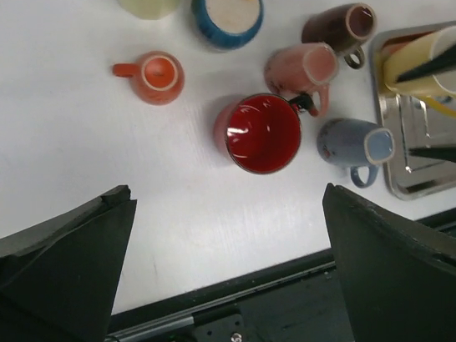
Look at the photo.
To set a sponge in the opposite half of the image from the brown mug at [346, 26], should the robot put it in the left or right half? -> Left
Turned upside down, would this picture show the brown mug at [346, 26] on the gripper's left? -> Yes
